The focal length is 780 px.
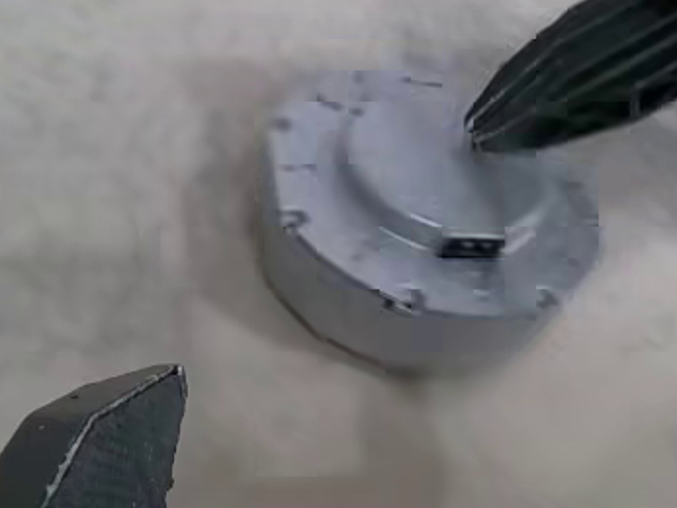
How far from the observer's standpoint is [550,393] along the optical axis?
20.9 cm

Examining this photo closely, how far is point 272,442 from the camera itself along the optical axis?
0.183 metres

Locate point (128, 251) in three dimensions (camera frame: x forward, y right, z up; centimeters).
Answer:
(21.0, -5.6, 0.0)

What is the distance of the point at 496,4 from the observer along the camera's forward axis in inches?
12.98

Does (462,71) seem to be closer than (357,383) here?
No

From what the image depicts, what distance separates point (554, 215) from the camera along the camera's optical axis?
205 mm

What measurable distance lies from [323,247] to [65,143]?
0.302ft

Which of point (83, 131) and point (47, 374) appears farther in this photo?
point (83, 131)

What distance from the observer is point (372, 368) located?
202 mm

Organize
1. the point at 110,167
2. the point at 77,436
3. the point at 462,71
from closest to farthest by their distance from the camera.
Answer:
the point at 77,436, the point at 110,167, the point at 462,71

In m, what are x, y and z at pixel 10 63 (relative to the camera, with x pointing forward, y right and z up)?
(0.245, -0.099, 0.057)

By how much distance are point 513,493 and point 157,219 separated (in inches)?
4.74

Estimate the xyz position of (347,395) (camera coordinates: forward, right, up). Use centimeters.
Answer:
(19.5, 0.2, -3.6)

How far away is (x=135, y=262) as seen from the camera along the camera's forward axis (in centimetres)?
20.8

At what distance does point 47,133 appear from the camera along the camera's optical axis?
0.230 meters

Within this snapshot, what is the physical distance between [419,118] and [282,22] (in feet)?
0.325

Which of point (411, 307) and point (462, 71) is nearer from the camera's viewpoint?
point (411, 307)

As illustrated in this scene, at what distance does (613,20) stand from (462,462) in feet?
0.382

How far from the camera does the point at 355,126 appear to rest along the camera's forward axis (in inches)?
8.07

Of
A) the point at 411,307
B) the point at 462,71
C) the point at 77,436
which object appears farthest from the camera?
the point at 462,71

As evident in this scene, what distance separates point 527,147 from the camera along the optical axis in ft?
0.663

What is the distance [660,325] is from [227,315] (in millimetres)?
131

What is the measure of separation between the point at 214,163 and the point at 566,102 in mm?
104
